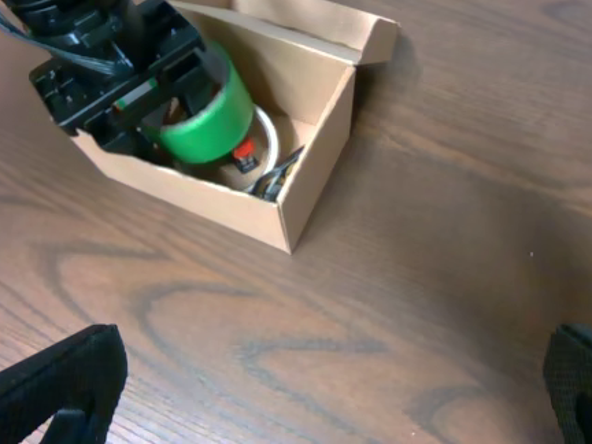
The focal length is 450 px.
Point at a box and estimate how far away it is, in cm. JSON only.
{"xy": [298, 40], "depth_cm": 35.2}
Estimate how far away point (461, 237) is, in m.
0.393
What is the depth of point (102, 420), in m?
0.089
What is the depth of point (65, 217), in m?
0.397
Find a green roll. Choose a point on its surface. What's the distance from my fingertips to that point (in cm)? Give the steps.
Where the fingertips would meet: pixel (330, 358), depth ≈ 9.5 cm
Green roll: pixel (200, 140), depth ≈ 32.3 cm
Forward = object depth − fingertip depth = 32.3 − 9.5 = 22.8 cm
Right of the fingertips ≈ -9.5 cm
Down from the fingertips ≈ -7.5 cm
Distance = √(forward² + right² + down²) = √(22.8² + (-9.5)² + (-7.5)²) = 25.8 cm
